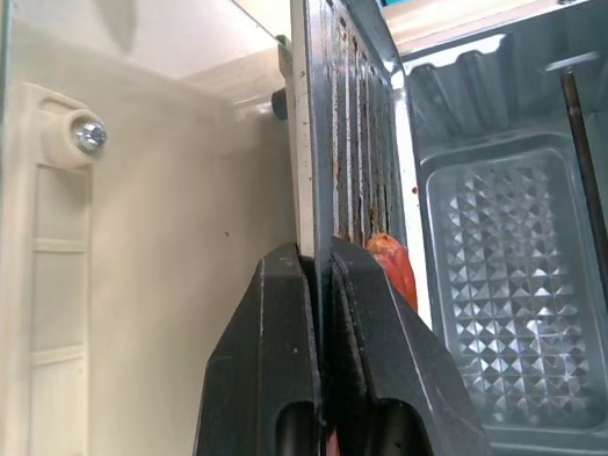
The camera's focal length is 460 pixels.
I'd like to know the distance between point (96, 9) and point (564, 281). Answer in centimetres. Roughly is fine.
Around 32 centimeters.
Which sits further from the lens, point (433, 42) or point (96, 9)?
Point (433, 42) is farther.
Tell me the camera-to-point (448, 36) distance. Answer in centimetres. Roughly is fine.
I'd estimate 23 centimeters.
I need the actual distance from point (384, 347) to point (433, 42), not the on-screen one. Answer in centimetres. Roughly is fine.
Just about 21 centimeters.
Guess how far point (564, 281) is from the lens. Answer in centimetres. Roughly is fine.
Looks like 32 centimeters.
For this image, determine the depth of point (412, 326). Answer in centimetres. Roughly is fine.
Point (412, 326) sits about 7 centimeters away.
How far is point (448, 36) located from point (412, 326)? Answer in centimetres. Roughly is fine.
The distance is about 20 centimeters.
